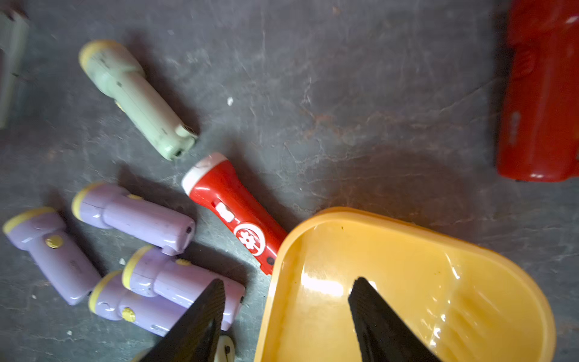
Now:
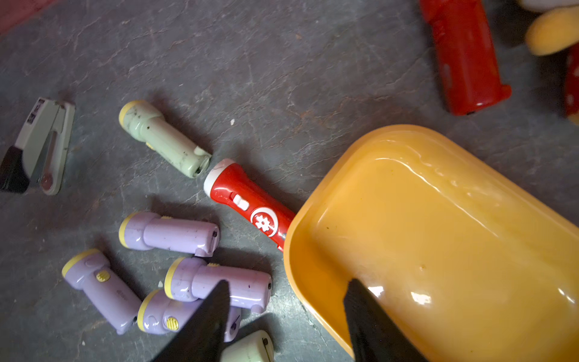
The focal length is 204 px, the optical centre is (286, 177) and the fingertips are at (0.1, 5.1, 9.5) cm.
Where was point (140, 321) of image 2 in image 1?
[93, 303]
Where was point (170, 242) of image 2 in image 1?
[135, 229]
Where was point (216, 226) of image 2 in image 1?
[192, 220]
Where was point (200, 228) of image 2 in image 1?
[172, 222]
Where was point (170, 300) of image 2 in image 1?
[128, 291]
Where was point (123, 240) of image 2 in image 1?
[78, 213]
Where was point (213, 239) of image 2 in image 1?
[186, 236]
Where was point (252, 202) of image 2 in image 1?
[238, 215]
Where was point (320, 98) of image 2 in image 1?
[344, 103]
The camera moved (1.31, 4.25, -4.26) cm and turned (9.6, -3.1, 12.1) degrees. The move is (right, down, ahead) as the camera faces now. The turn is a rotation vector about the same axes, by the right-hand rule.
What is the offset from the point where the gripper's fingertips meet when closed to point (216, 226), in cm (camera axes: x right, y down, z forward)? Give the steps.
In image 1: (192, 220)
Lens distortion: small
With the camera's turn undone = (192, 220) rotated by (-9.6, 3.1, -12.1) degrees = (215, 274)
Disparity in y = 274 - 226 = 48 px
Pixels from centre = 274 - 177 = 97 px
Depth = (focal length × move down - pixels from centre × move ahead) / disparity = (204 × 4.25 - 97 × (-4.26)) / 48 = (867 - (-413.22)) / 48 = 1280.22 / 48 = 26.7 cm
Right of the camera ≈ -9.2 cm
Down from the camera ≈ 6.0 cm
From the fingertips = (right, down, depth) - fingertips = (-9.2, 6.0, 26.7) - (0.1, 5.1, 9.5) = (-9.3, 0.9, 17.2) cm
Would the fingertips close on that exact spot? no
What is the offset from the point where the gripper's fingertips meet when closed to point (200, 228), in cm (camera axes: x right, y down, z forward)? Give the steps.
In image 1: (172, 222)
Lens distortion: small
With the camera's turn undone = (172, 222) rotated by (-9.6, 3.1, -12.1) degrees = (195, 281)
Disparity in y = 281 - 228 = 53 px
Pixels from centre = 281 - 177 = 104 px
Depth = (focal length × move down - pixels from centre × move ahead) / disparity = (204 × 4.25 - 104 × (-4.26)) / 53 = (867 - (-443.04)) / 53 = 1310.04 / 53 = 24.7 cm
Right of the camera ≈ -10.4 cm
Down from the camera ≈ 5.7 cm
From the fingertips = (right, down, depth) - fingertips = (-10.4, 5.7, 24.7) - (0.1, 5.1, 9.5) = (-10.5, 0.6, 15.2) cm
Would the fingertips close on that exact spot? no
